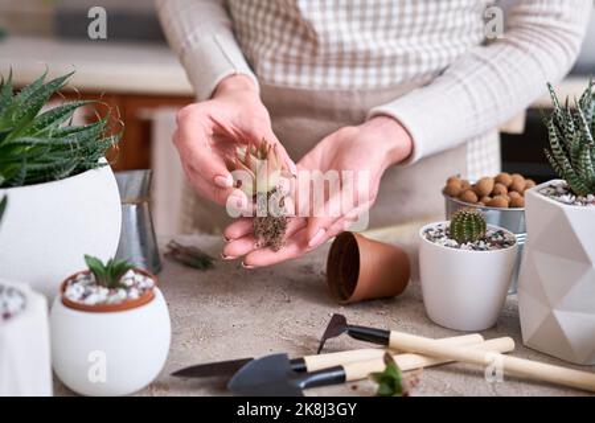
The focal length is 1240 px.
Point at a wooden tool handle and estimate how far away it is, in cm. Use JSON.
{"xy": [373, 353], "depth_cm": 91.4}
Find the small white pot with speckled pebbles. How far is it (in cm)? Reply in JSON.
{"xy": [109, 335], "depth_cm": 84.0}
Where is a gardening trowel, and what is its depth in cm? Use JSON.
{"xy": [304, 360], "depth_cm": 89.6}
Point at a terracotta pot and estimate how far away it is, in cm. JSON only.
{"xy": [109, 307], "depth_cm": 83.6}
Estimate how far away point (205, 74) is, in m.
1.318
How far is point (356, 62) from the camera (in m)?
1.328
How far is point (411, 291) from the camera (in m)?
1.085
